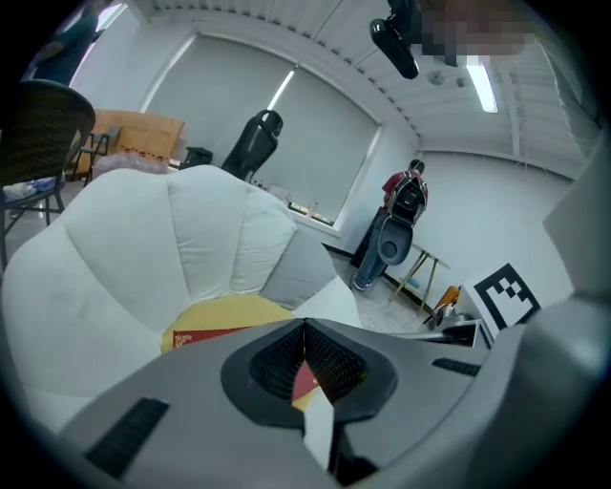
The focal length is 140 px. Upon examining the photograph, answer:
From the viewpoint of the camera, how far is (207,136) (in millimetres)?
1462

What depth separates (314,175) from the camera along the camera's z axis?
7.132ft

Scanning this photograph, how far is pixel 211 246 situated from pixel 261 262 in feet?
0.542

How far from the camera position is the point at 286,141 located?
6.072 ft

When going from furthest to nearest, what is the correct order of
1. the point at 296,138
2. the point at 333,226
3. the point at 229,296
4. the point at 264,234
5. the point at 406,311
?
the point at 333,226
the point at 296,138
the point at 406,311
the point at 264,234
the point at 229,296

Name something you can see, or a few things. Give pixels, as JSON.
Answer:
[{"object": "book", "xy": [206, 336]}, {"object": "seat", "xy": [144, 249]}]

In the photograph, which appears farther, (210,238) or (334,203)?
(334,203)

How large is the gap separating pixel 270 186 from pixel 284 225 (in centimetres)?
165.7

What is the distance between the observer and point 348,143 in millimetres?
2124

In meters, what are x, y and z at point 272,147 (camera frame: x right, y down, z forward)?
(-0.293, -0.877, 1.149)

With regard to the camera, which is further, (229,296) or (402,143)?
(402,143)

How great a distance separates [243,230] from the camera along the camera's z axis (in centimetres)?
43.1

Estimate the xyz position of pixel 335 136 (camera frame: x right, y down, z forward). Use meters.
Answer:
(0.502, -1.772, 2.013)

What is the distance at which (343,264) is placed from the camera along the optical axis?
7.213ft

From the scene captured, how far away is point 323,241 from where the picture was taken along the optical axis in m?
2.473

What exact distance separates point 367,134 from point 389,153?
0.539 m

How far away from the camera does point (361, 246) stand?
228.0cm

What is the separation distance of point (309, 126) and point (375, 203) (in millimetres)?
1769
